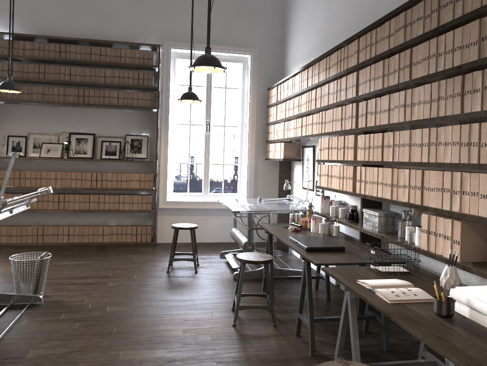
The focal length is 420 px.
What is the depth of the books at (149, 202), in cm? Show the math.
Endpoints: (149, 194), (149, 210)
True span ≈ 23.9 cm
Span in pixels = 210 - 194 = 16 px
Depth = focal length * true span / span in pixels = 420 * 23.9 / 16 = 627.4 cm
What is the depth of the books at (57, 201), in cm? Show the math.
Endpoints: (58, 194), (58, 209)
True span ≈ 22.6 cm
Span in pixels = 209 - 194 = 15 px
Depth = focal length * true span / span in pixels = 420 * 22.6 / 15 = 632.8 cm
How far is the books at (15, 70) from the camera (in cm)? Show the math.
Endpoints: (15, 62), (15, 78)
True span ≈ 22.3 cm
Span in pixels = 78 - 62 = 16 px
Depth = focal length * true span / span in pixels = 420 * 22.3 / 16 = 585.4 cm
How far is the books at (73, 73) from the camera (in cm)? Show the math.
Endpoints: (73, 66), (72, 81)
True span ≈ 21.9 cm
Span in pixels = sqrt((73 - 72)^2 + (81 - 66)^2) = 15 px
Depth = focal length * true span / span in pixels = 420 * 21.9 / 15 = 613.2 cm
